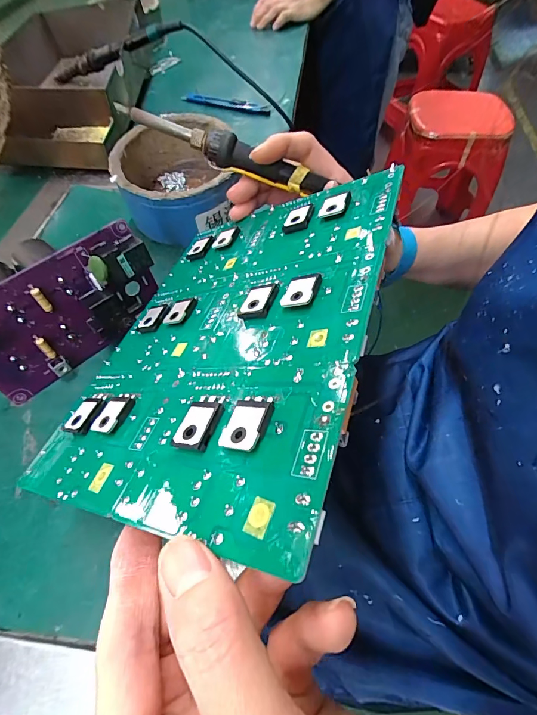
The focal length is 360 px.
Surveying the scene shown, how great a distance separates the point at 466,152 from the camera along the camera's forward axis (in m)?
1.075

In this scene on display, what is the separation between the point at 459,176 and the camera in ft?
4.310

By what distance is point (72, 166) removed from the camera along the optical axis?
42.0cm

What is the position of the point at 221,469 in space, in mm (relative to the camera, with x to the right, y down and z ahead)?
(-17, 40, 128)

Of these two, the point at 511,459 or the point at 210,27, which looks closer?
the point at 511,459

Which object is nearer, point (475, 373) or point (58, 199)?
point (475, 373)

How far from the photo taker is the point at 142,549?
0.126 meters

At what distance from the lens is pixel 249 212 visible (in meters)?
0.271

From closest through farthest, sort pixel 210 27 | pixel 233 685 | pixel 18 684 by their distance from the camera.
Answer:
pixel 233 685, pixel 18 684, pixel 210 27

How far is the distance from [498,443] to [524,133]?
8.117 feet

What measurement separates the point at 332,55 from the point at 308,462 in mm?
978

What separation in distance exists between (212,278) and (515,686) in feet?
1.167

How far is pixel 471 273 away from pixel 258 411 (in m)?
0.334

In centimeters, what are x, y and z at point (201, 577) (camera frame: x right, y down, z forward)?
(-1.8, 6.1, 9.9)

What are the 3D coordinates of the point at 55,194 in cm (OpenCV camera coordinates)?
(-23.8, -18.2, 40.4)

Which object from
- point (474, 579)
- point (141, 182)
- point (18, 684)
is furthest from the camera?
point (141, 182)

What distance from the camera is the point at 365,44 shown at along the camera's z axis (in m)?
0.801

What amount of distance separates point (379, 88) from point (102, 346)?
95.2 centimetres

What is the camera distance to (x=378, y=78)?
863mm

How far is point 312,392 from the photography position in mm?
132

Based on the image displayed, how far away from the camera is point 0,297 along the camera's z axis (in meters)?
0.231

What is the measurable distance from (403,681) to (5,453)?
1.114 ft

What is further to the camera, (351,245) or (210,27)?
(210,27)
